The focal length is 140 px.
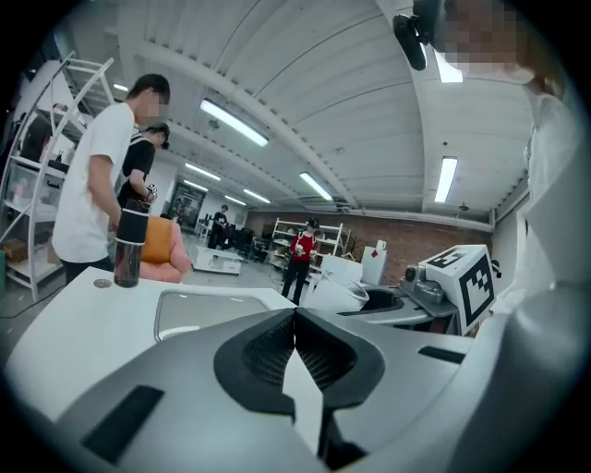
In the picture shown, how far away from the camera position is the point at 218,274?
2722 millimetres

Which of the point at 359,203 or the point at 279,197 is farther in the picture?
the point at 279,197

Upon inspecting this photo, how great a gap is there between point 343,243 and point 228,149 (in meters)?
4.25

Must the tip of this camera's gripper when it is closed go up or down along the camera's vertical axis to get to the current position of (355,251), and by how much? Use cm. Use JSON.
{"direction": "down", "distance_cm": 38.0}

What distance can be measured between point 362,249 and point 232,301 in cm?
399.7

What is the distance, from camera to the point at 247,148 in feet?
9.69

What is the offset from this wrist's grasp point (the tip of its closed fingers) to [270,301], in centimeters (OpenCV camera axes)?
(-11.5, 23.8, 48.3)

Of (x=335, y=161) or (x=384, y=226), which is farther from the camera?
(x=384, y=226)

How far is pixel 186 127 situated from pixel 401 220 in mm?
5977

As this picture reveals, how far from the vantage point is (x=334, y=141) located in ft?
7.03

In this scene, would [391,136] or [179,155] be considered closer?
[391,136]

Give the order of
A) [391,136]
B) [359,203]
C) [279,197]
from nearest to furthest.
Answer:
[391,136] → [359,203] → [279,197]

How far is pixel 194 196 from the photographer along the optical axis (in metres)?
4.97

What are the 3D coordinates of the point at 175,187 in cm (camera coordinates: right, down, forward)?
(-473.5, -201.0, 446.6)

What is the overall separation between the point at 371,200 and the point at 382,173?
52.17 inches

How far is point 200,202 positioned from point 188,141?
9.018ft

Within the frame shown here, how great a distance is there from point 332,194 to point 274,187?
86.56 inches

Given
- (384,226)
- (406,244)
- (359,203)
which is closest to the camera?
(406,244)

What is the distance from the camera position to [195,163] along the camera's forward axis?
409.6cm

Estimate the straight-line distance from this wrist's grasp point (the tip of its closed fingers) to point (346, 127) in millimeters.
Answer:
2520

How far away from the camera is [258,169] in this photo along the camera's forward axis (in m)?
3.85

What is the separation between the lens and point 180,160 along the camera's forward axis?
12.195ft

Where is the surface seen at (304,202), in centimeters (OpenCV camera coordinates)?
(36.8, -122.8, 491.7)

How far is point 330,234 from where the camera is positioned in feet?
14.88

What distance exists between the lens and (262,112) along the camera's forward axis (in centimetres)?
169.0

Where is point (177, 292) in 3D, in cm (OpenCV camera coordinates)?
(-39.1, 18.7, 37.4)

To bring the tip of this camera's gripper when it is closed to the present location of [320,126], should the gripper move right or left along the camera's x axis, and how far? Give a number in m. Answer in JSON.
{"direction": "right", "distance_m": 0.425}
